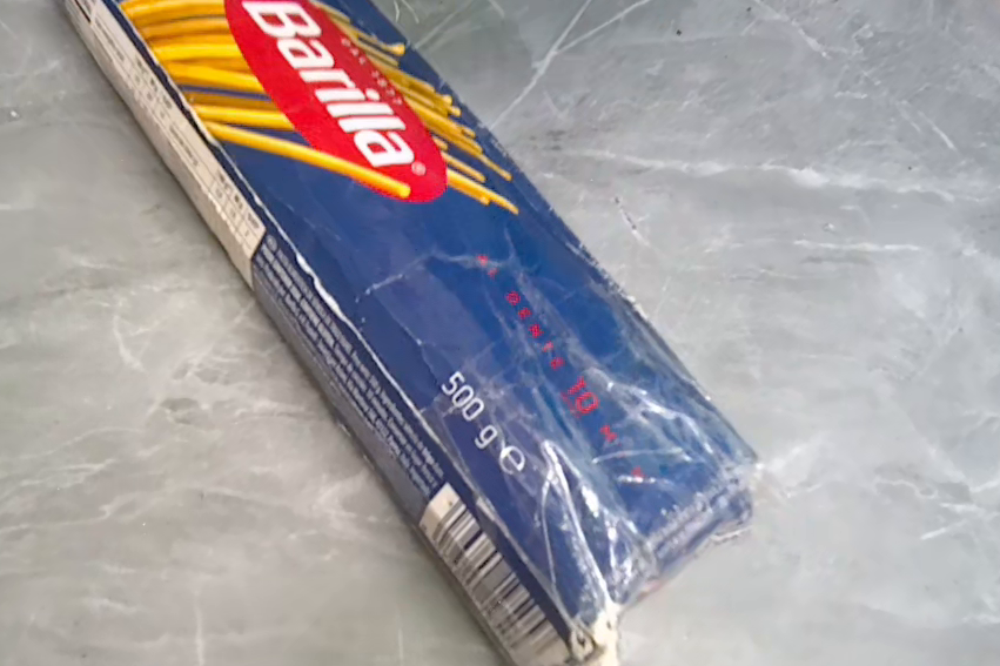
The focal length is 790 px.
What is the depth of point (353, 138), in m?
0.19
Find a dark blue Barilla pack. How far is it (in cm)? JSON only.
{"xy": [545, 438], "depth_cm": 16.7}
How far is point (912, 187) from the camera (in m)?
0.30
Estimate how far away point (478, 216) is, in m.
0.19
